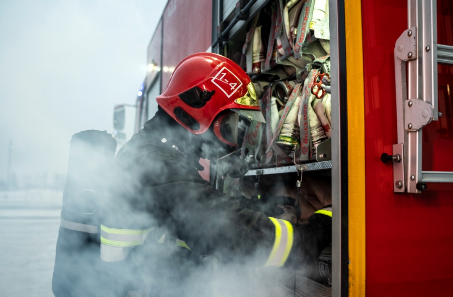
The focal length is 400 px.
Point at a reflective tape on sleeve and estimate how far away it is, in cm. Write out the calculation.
Location: (123, 236)
Edge pixels: (100, 236), (147, 236)
Size in the image = 147 - 100 = 47 px
Real size ~ 12.9 cm
Distance from the camera = focal length * real size / size in the image = 400 * 12.9 / 47 = 109.8 cm
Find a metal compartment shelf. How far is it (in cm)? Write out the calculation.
Location: (292, 169)
Edge pixels: (245, 174), (331, 164)
Size in the image = sqrt((331 - 245)**2 + (174 - 164)**2) = 87 px
Real size ~ 28.7 cm
Distance from the camera = focal length * real size / size in the image = 400 * 28.7 / 87 = 132.0 cm
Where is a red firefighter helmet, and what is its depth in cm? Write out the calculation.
Location: (210, 95)
Edge pixels: (168, 82), (261, 113)
Size in the image = sqrt((261 - 168)**2 + (113 - 82)**2) = 98 px
Real size ~ 33.3 cm
Distance from the camera = focal length * real size / size in the image = 400 * 33.3 / 98 = 135.9 cm
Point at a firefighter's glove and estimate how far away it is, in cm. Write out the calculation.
Location: (267, 204)
Edge pixels: (241, 202), (293, 205)
Size in the image = sqrt((293 - 241)**2 + (205 - 202)**2) = 52 px
Real size ~ 20.8 cm
Distance from the camera = focal length * real size / size in the image = 400 * 20.8 / 52 = 160.0 cm
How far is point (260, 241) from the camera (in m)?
1.034
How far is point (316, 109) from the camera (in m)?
1.344
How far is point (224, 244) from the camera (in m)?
1.034
